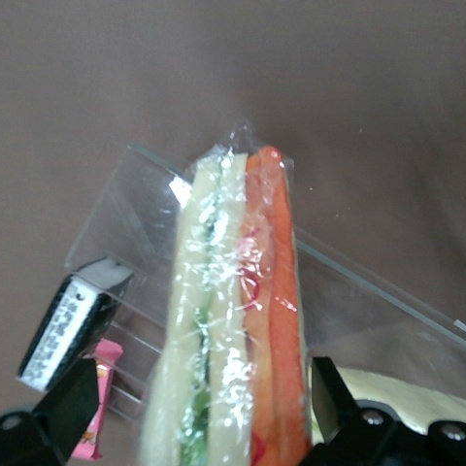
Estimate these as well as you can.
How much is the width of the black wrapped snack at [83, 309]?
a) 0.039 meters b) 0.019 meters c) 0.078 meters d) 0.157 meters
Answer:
a)
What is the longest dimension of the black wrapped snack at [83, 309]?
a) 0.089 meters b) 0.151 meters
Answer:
a)
